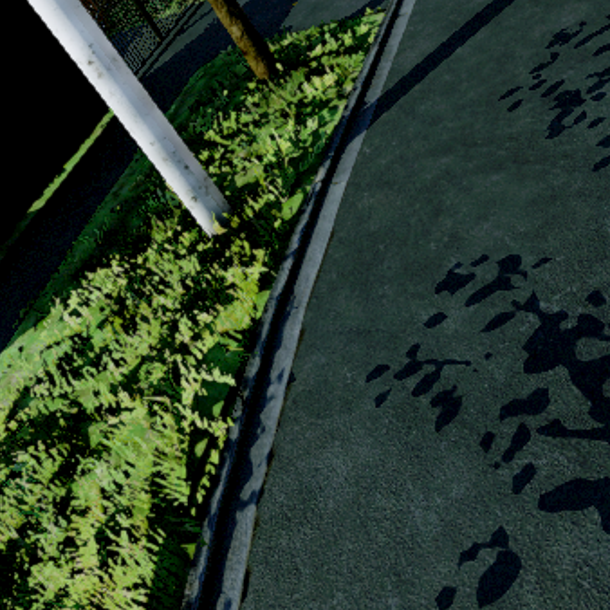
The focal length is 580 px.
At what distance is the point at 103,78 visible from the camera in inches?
152

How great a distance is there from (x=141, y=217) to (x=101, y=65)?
2.16 meters

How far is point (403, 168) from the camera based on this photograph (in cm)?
455

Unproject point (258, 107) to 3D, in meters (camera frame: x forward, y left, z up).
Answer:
(6.27, 0.52, 2.23)

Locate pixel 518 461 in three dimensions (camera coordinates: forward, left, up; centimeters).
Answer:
(281, -99, -71)

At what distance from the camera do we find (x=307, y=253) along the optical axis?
175 inches

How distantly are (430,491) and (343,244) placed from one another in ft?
6.51

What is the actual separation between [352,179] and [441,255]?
132 cm

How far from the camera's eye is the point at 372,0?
22.4ft

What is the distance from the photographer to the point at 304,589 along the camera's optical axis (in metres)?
2.90

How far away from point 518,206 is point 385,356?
1.34 meters

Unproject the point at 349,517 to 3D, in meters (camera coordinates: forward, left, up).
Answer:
(3.01, -0.21, -1.05)

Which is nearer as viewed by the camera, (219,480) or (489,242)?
(219,480)

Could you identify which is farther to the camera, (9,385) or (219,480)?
(9,385)

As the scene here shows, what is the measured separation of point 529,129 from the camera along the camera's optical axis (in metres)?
4.17

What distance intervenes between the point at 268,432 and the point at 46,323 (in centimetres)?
282

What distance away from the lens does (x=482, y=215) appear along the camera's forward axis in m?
3.85

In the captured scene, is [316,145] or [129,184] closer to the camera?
[316,145]

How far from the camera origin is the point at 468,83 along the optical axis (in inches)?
192

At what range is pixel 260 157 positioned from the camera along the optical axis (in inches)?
220

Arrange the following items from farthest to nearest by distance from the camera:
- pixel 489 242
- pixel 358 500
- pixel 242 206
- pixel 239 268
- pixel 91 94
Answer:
pixel 91 94 > pixel 242 206 > pixel 239 268 > pixel 489 242 > pixel 358 500

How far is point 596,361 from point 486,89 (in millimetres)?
2725

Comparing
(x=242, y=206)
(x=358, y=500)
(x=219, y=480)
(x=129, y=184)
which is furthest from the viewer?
(x=129, y=184)
